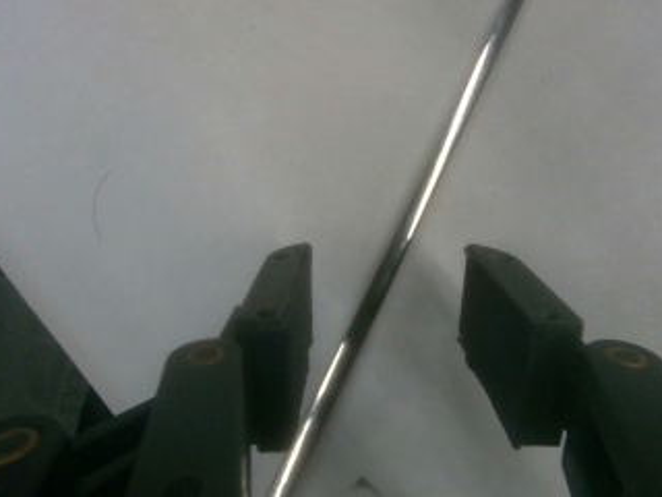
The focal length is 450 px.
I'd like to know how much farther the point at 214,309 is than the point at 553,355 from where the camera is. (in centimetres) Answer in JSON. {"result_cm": 5.9}
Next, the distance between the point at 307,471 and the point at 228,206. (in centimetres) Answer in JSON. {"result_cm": 7.8}
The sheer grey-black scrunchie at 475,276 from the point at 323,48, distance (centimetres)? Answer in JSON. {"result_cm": null}
